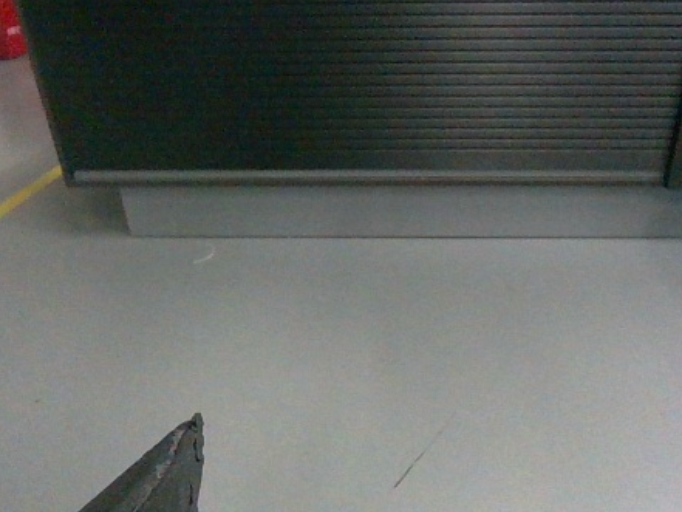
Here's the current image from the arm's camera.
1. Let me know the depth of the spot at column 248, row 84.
Approximately 130.9 centimeters
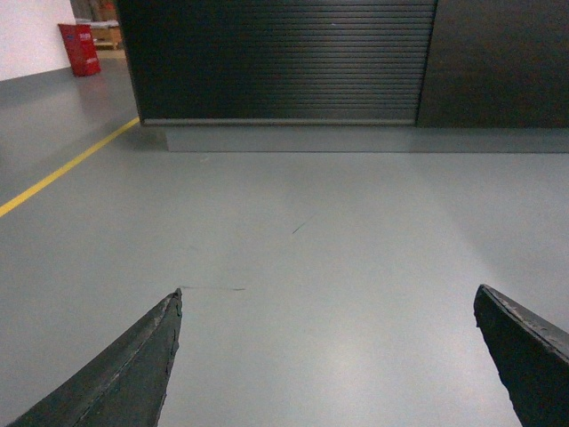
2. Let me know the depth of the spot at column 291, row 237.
Approximately 116.9 centimeters
